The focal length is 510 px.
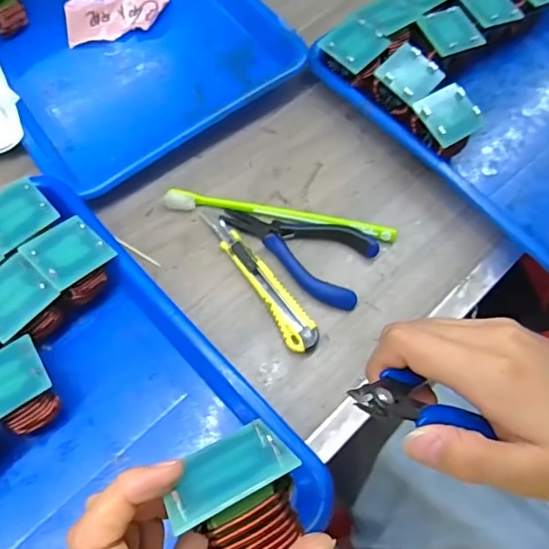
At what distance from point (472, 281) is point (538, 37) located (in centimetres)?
29.6

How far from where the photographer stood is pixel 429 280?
409mm

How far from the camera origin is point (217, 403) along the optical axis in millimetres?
352

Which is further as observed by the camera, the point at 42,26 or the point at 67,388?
the point at 42,26

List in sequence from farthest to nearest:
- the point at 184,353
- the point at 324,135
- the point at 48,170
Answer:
the point at 324,135, the point at 48,170, the point at 184,353

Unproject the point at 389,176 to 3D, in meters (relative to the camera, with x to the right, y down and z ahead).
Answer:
(0.101, -0.085, 0.446)

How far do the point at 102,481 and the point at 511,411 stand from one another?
0.856ft

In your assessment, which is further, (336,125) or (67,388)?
(336,125)

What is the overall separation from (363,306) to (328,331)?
0.112 feet

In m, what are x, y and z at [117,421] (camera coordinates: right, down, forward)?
(-0.108, 0.101, 0.353)

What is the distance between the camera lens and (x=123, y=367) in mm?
369

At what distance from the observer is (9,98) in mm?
427

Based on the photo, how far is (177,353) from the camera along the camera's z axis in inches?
14.44

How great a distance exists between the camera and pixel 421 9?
46.2 centimetres

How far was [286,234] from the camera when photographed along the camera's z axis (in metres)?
0.409

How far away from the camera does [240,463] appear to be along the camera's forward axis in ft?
0.612

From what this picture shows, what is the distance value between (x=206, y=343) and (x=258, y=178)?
0.163 metres

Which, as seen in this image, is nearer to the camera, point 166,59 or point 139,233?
point 139,233

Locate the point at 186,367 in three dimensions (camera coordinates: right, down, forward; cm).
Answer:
(-6.3, 6.6, 36.4)

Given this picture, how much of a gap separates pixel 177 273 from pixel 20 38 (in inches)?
11.87

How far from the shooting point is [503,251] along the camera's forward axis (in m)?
0.415

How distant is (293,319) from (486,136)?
0.251 meters

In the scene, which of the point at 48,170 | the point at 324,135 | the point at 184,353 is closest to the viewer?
the point at 184,353
